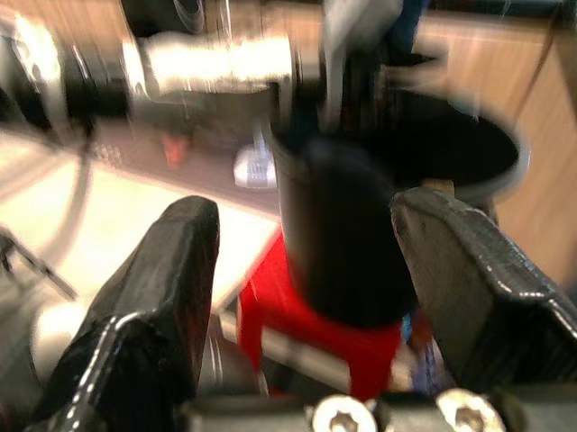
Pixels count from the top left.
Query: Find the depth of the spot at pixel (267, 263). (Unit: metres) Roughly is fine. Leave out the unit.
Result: 0.57
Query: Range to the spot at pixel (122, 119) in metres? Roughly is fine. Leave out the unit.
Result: 0.26
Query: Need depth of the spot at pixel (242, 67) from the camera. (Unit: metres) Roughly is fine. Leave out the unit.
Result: 0.26
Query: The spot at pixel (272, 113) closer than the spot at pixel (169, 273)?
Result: No
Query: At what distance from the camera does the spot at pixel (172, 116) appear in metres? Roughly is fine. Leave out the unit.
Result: 0.26
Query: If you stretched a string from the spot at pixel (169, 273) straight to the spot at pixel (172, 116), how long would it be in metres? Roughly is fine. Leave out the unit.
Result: 0.22
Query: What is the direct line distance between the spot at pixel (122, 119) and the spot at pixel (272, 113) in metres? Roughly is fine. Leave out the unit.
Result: 0.11
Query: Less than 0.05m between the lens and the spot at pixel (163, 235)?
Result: No
